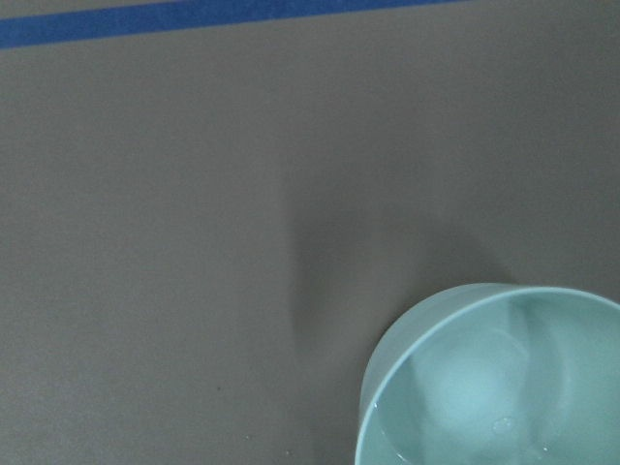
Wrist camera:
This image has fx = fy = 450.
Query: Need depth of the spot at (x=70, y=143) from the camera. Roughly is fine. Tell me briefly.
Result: About 16 centimeters.
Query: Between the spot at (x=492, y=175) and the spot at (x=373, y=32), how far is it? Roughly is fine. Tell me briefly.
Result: ~7 centimeters
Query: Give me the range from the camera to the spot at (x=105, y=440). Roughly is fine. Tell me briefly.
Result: It's 18 centimeters away.
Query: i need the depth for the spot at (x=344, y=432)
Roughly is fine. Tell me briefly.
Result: Maybe 19 centimeters.
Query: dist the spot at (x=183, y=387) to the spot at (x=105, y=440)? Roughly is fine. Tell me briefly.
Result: Roughly 4 centimeters.
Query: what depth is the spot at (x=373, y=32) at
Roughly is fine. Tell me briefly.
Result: Around 16 centimeters.
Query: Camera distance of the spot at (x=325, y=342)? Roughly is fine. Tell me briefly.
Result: About 18 centimeters from the camera.
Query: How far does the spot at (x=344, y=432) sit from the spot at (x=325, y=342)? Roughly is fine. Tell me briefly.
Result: My estimate is 4 centimeters.
